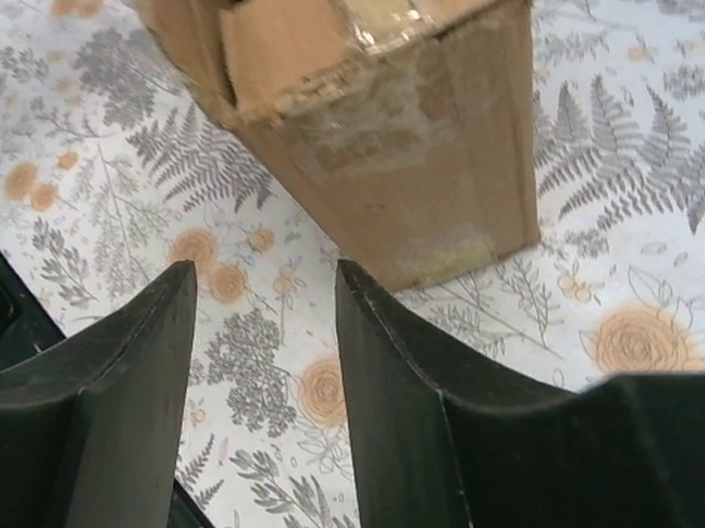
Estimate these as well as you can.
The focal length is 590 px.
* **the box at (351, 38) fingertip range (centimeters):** 8.3
